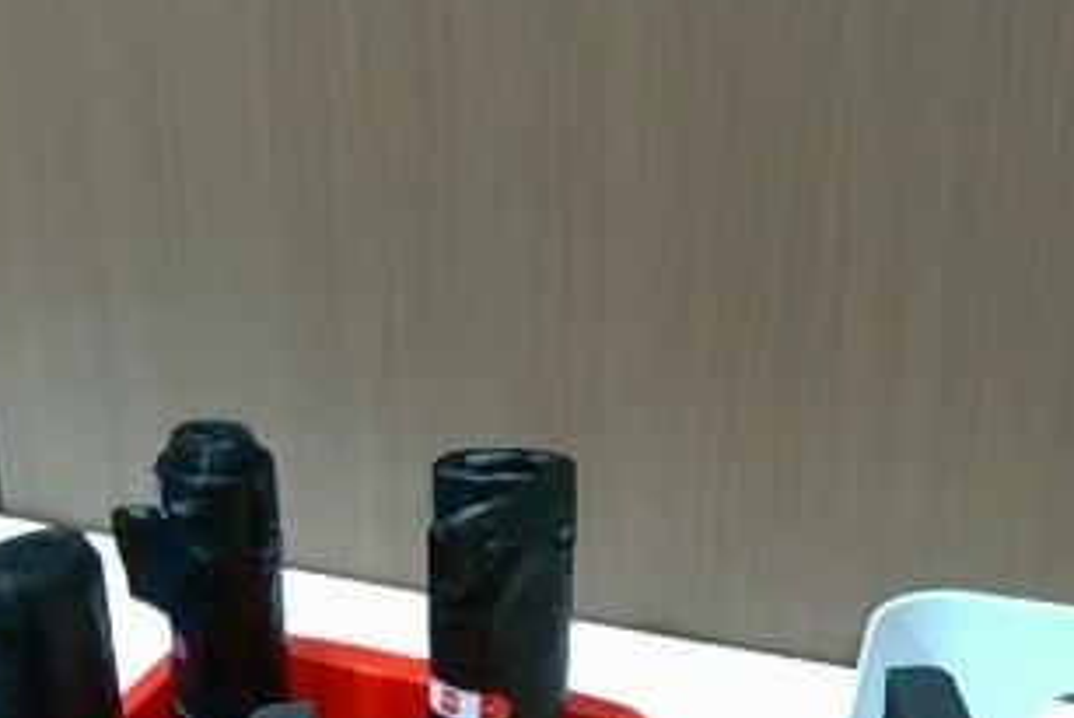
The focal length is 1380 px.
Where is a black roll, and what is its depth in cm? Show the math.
Position in the image: (502, 506)
Edges: (432, 703), (561, 703)
Size in pixels = 561 − 432 = 129 px
Real size ≈ 4.1 cm
Depth = focal length × real size / size in pixels = 1380 × 4.1 / 129 = 43.9 cm
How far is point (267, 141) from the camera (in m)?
0.628
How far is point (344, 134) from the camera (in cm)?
61.6
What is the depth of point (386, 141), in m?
0.611
